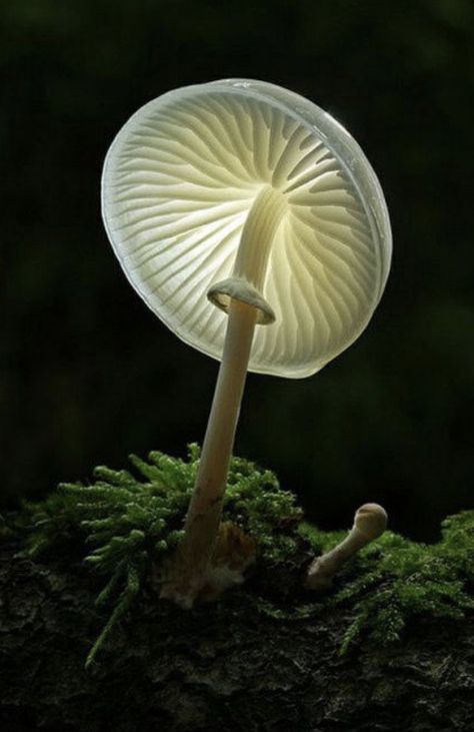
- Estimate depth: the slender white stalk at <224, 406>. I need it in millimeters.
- About 201 millimeters.
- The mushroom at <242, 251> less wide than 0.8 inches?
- No.
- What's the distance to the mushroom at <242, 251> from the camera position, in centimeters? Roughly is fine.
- About 21 centimeters.
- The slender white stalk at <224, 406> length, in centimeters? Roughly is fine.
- About 6 centimeters.
